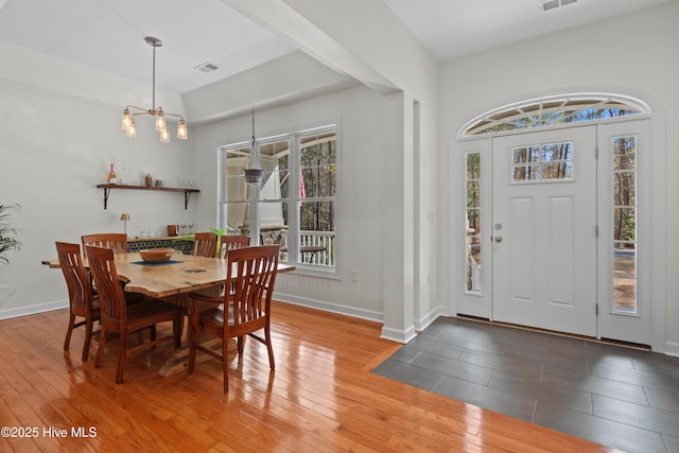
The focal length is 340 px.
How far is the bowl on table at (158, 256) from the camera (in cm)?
329.1
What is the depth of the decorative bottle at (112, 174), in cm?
482.2
